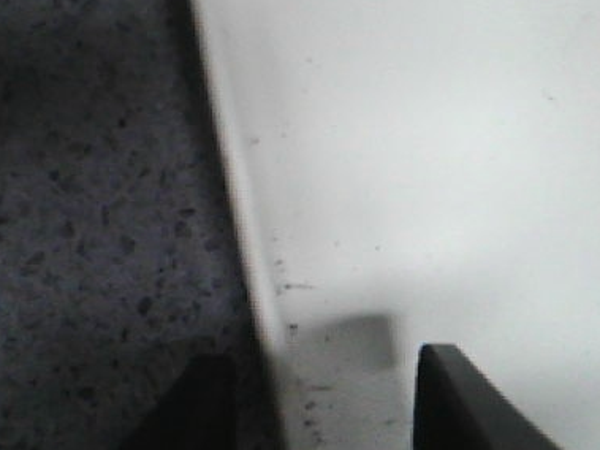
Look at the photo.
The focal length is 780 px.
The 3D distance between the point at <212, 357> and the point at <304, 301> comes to 0.025 m.
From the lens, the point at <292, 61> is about 0.138 m away.
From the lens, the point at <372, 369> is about 0.139 m away.
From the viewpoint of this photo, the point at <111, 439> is 0.127 m away.
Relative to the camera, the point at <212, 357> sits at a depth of 0.117 m.
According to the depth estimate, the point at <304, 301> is 0.137 m from the camera.
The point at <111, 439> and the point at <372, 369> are 0.046 m apart.
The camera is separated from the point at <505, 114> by 0.151 m.
